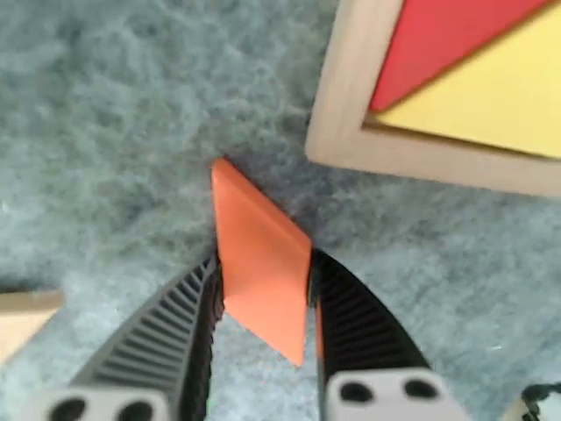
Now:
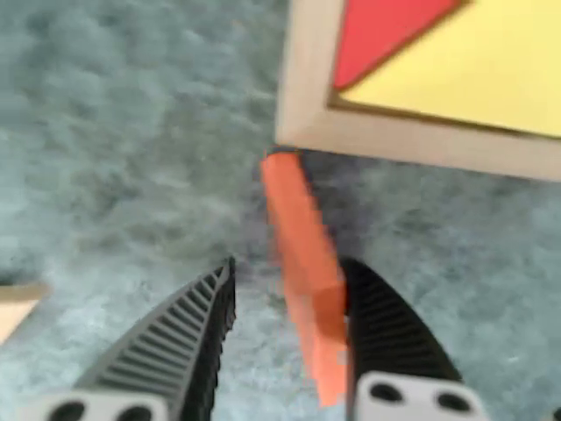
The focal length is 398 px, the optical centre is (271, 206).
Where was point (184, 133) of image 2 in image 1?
[213, 146]
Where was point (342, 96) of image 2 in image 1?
[375, 118]
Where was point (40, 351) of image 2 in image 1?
[51, 352]
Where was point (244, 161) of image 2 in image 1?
[271, 174]
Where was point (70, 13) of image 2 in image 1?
[104, 22]
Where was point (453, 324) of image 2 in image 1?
[448, 320]
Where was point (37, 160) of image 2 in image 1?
[58, 169]
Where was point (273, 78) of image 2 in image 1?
[309, 95]
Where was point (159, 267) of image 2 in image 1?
[177, 273]
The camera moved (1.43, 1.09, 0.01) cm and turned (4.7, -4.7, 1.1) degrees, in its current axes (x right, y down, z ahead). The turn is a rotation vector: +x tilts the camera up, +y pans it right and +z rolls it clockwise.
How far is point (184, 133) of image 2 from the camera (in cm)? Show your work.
Match in image 1: (213, 146)
Lens distortion: small
With the camera's turn undone = (213, 146) rotated by (-4.7, 4.7, -1.1) degrees = (246, 180)
Shift in x = 246 - 184 = 62 px
Pixels from centre = 246 - 271 = -25 px
Depth = (focal length * move right - pixels from centre * move ahead) / shift = (398 * 1.43 - (-25) * 0.01) / 62 = (569.14 - (-0.25)) / 62 = 569.39 / 62 = 9.2 cm
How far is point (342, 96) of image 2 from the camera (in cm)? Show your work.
Match in image 1: (375, 118)
Lens distortion: small
With the camera's turn undone = (375, 118) rotated by (-4.7, 4.7, -1.1) degrees = (407, 148)
Shift in x = 407 - 342 = 65 px
Pixels from centre = 407 - 271 = 136 px
Depth = (focal length * move right - pixels from centre * move ahead) / shift = (398 * 1.43 - 136 * 0.01) / 65 = (569.14 - 1.36) / 65 = 567.78 / 65 = 8.7 cm
